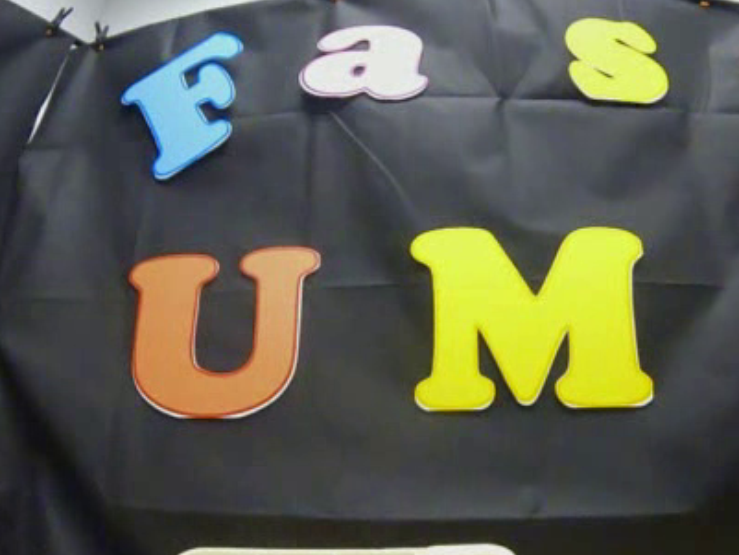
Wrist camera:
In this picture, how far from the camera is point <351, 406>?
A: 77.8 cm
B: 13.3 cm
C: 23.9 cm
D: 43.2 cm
A: 77.8 cm
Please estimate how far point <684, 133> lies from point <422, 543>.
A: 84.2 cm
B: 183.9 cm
A: 84.2 cm
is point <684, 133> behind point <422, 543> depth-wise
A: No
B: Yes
B: Yes
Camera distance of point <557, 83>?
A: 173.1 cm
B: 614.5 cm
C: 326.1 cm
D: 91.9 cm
D: 91.9 cm
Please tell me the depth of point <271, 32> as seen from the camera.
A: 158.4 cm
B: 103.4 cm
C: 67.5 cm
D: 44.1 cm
B: 103.4 cm
